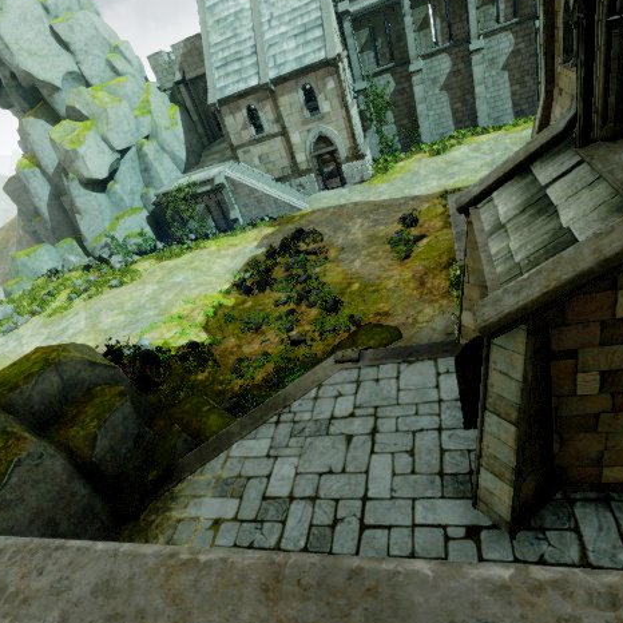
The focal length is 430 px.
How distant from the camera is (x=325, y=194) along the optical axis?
2992cm

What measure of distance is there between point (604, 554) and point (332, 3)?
31311 mm

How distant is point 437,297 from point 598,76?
9.05 m

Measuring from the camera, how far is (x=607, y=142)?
6.92 metres

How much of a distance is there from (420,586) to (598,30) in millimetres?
7611

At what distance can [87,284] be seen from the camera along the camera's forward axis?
26.3 meters

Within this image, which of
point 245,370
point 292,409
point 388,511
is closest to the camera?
point 388,511

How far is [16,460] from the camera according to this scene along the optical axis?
324 inches

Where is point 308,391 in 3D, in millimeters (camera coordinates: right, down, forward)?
(-109, 2209, 11661)

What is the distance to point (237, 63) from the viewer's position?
2796 cm

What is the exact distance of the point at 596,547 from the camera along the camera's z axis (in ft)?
21.5

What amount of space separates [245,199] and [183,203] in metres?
4.56

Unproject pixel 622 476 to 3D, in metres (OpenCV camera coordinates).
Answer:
(5.00, 2.68, 6.92)

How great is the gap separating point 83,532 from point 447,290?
1275 cm

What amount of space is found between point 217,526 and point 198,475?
66.9 inches

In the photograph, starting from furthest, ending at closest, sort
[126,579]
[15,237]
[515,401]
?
1. [15,237]
2. [515,401]
3. [126,579]

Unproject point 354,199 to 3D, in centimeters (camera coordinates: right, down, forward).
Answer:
(267, -691, 2725)

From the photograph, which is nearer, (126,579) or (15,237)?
(126,579)

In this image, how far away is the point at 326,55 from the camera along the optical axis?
2560cm

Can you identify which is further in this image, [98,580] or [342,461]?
[342,461]

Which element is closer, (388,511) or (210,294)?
(388,511)

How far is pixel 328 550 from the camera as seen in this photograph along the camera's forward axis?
25.4 feet

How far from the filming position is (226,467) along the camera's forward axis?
1025 centimetres
